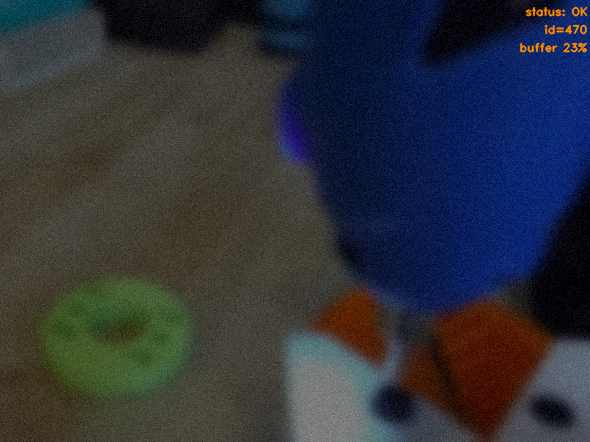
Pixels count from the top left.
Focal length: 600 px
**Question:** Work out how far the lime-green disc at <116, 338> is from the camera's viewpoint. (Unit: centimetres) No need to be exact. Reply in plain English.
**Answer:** The depth is 37 centimetres.

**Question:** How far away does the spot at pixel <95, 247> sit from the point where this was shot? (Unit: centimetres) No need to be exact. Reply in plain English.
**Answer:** 45 centimetres or so.

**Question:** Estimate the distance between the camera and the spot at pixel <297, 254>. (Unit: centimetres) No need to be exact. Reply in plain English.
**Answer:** The depth is 48 centimetres.

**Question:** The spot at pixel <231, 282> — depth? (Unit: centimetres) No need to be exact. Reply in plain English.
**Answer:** Estimated at 44 centimetres.

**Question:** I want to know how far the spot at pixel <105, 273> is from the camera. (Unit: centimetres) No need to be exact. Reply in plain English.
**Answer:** About 43 centimetres.

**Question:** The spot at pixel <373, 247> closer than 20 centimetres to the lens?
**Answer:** Yes

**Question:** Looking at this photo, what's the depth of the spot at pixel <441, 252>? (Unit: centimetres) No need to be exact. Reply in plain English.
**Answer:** Looks like 9 centimetres.

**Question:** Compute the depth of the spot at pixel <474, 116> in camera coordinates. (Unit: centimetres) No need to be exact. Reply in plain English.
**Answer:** That's 8 centimetres.

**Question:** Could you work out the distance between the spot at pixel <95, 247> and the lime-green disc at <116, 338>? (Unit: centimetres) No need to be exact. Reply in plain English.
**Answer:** 10 centimetres or so.

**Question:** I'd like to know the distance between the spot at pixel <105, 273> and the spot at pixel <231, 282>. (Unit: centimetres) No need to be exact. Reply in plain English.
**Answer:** Somewhere around 9 centimetres.

